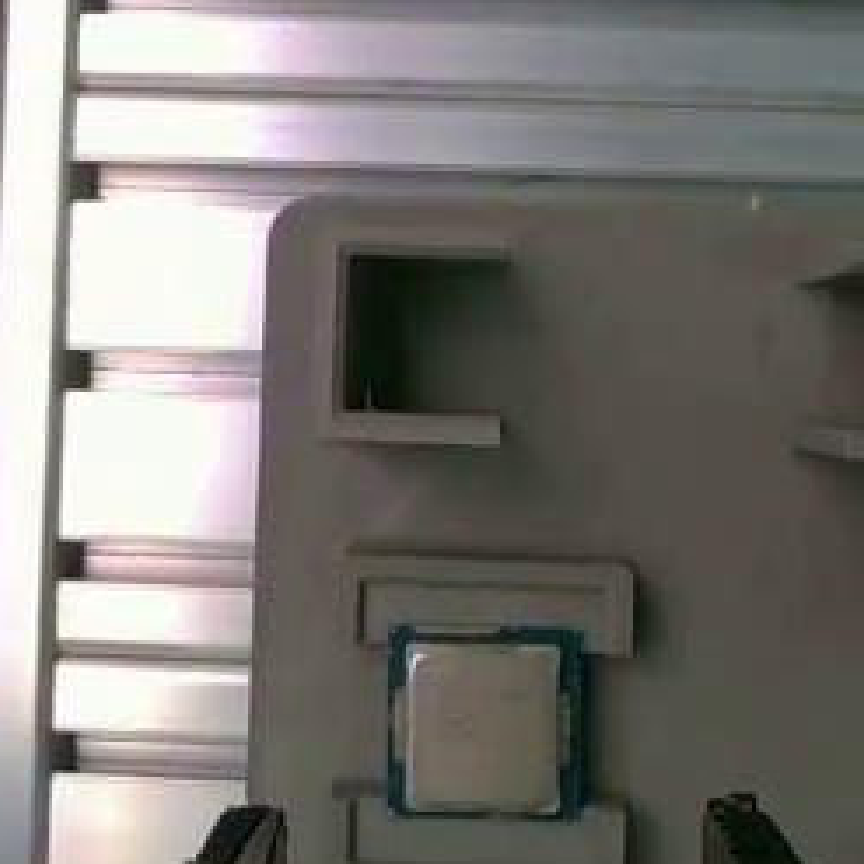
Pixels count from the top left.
**Question:** The small square silvery cpu located at column 491, row 704 less wide than 2.5 centimeters?
A: No
B: Yes
**Answer:** A

**Question:** I want to know how far the small square silvery cpu located at column 491, row 704 is from the camera.
A: 26.6 centimeters
B: 15.1 centimeters
**Answer:** A

